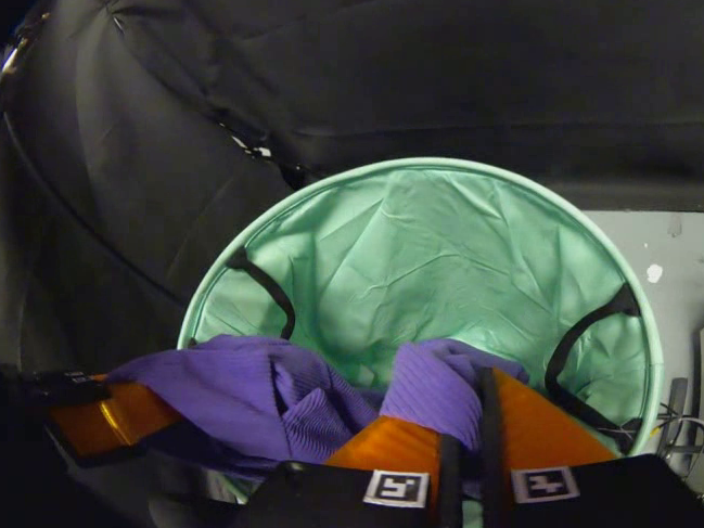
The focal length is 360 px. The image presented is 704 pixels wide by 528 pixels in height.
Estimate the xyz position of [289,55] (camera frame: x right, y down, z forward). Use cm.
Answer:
(-17.6, -49.2, 62.6)

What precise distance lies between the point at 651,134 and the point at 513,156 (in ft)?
1.147

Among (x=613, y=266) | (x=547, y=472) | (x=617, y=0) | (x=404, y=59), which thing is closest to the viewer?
(x=547, y=472)

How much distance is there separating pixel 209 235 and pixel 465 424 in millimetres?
910

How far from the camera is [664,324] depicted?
53.7cm

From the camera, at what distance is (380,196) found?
0.350 m

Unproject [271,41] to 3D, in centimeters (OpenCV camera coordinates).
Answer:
(-21.9, -51.6, 59.4)

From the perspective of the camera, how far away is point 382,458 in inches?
3.48

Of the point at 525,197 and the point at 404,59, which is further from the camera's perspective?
the point at 404,59

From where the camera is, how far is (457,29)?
1.526 feet

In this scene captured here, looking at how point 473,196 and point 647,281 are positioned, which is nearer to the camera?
point 473,196

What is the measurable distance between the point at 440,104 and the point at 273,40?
0.412 meters

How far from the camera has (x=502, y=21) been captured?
1.359 feet

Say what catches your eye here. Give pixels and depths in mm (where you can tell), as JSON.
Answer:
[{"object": "garment", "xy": [252, 393]}, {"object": "hamper", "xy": [426, 235], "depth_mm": 381}]

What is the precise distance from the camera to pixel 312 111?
0.785m

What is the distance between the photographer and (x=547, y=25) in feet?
1.271

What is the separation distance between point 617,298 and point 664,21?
583 millimetres

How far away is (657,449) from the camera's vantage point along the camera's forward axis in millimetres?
359
